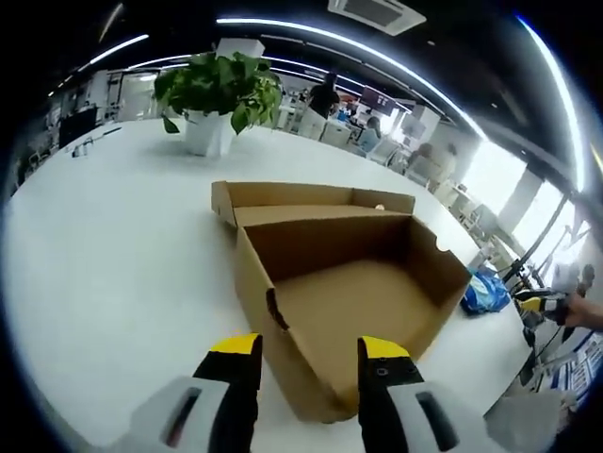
- i need the depth for pixel <362, 291>
(Unit: cm) Round it.
- Roughly 26cm from the viewpoint.
- Please estimate how far pixel <300, 158> lies from pixel <297, 348>. (Unit: cm) Round it.
- I'd say 63cm.
- Is pixel <441, 109> nearer the camera than pixel <341, 77> is? (Y/N)
- Y.
- Find the depth of pixel <297, 348>. (Unit: cm) Round it.
- 10cm, roughly.
- Judging by depth only, is pixel <265, 327> nearer to the viewer than pixel <300, 158>? (Y/N)
- Y.
- Judging from the image, how far is pixel <441, 109> from pixel <362, 291>? (Unit: cm) Round it.
- Estimated: 579cm.
- What distance is pixel <330, 81> from the camera at? (Unit: cm) Round it.
- About 192cm from the camera.
